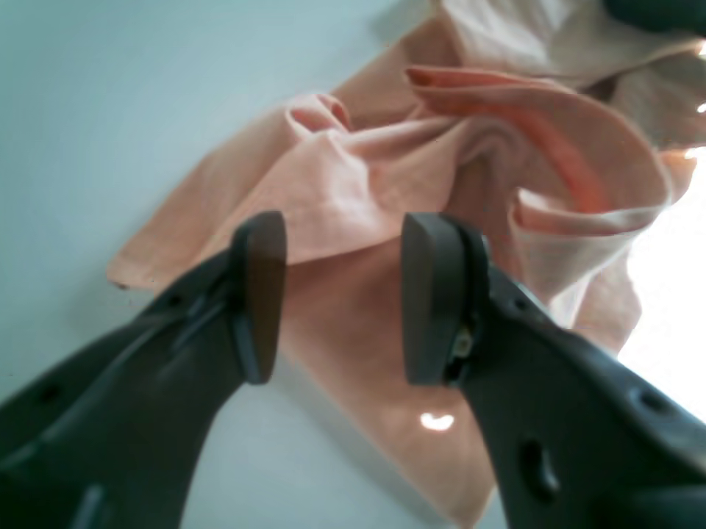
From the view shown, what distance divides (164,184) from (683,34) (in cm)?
29.0

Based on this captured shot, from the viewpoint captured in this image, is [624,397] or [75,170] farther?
[75,170]

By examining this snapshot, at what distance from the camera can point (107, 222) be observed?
211mm

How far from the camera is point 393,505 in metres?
0.196

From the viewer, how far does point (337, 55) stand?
228 millimetres

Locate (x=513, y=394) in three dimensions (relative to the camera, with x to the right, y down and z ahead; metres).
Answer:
(0.031, 0.026, 0.078)

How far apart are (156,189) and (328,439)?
6.32 inches

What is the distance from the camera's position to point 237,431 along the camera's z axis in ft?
0.654

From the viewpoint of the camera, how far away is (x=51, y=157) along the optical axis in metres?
0.214

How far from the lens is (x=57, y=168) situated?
21.4cm

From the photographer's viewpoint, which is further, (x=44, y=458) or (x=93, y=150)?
(x=93, y=150)

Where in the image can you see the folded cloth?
(385,161)

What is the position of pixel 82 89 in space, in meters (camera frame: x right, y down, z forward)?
(-0.152, -0.099, 0.223)

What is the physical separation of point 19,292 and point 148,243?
7.2 cm

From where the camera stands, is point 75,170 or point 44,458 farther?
point 75,170

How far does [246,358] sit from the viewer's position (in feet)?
0.317

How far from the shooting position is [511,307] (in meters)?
0.081
